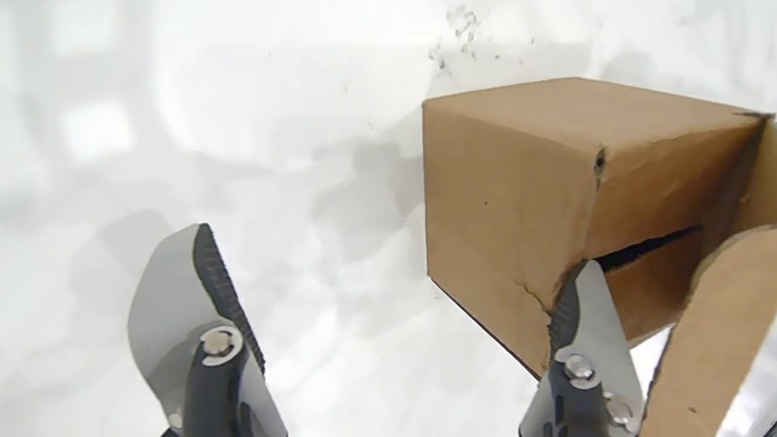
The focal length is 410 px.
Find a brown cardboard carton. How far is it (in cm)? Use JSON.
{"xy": [693, 204], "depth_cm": 12.2}
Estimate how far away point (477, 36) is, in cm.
14.8
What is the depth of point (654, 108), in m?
0.127
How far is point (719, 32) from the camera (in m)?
0.217
